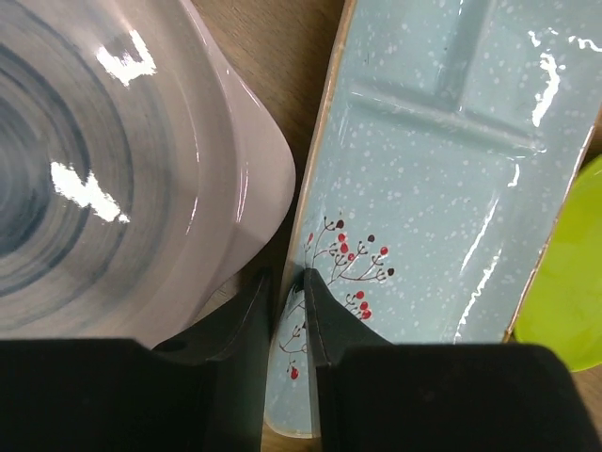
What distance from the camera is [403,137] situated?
0.150 m

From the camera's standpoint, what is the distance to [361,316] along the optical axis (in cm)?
17.7

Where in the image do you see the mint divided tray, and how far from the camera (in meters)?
[441,189], 0.164 meters

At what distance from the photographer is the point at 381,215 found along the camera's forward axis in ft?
0.526

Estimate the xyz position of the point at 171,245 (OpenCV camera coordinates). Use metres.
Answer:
(-0.049, 0.006, 0.137)

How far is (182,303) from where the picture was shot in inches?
5.42

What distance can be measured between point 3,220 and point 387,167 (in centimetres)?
13.9

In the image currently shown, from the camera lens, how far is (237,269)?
0.132 meters

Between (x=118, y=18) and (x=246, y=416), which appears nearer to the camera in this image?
(x=246, y=416)

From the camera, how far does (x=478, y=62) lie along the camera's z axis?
148 millimetres

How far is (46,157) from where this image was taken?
0.383ft

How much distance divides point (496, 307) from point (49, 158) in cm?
20.8

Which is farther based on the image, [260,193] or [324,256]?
[324,256]

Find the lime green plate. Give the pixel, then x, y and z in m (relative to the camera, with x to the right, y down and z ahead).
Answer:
(564, 282), at (0.163, 0.033, 0.227)

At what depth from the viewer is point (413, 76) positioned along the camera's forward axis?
5.66 inches

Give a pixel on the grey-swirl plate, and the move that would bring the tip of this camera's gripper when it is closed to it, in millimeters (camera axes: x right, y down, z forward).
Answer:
[94, 160], offset (-63, -42, -28)

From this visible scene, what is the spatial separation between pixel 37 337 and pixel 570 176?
0.779 ft

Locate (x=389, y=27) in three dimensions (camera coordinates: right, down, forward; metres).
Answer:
(0.032, -0.075, 0.135)

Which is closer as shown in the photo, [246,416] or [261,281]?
[246,416]

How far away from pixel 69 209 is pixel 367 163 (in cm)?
11.1
